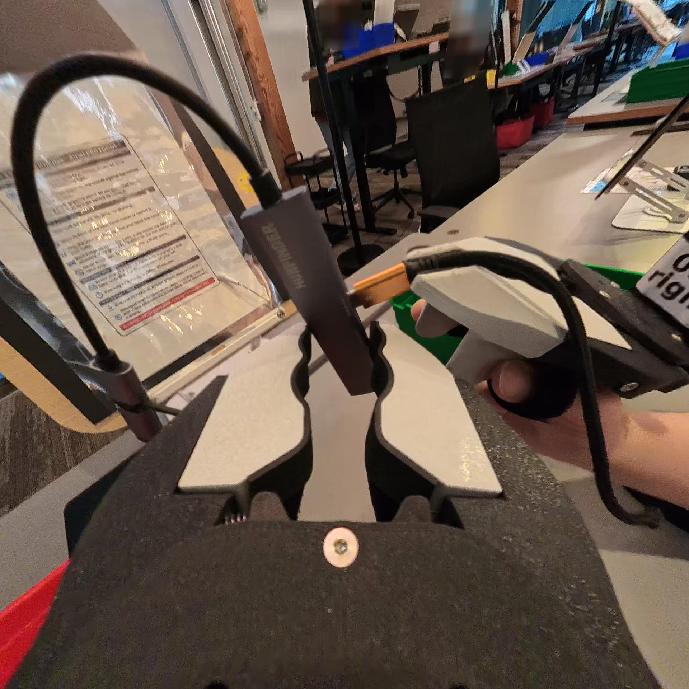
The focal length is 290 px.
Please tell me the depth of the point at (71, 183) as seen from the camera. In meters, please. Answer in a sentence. The camera is separated from the point at (71, 183) by 0.289 meters.
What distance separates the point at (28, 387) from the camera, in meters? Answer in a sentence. Along the camera's viewing axis, the point at (28, 387) is 0.288 meters out.
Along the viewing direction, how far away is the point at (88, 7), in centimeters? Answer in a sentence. Relative to the camera, the point at (88, 7) sits at a depth of 33.8 centimeters.
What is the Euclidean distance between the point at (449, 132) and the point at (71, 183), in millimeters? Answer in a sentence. The point at (449, 132) and the point at (71, 183) are 1419 millimeters apart.
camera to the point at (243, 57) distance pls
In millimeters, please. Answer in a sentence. From where the picture was taken, the point at (243, 57) is about 2273 millimeters away.
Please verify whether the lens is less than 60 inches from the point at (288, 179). No
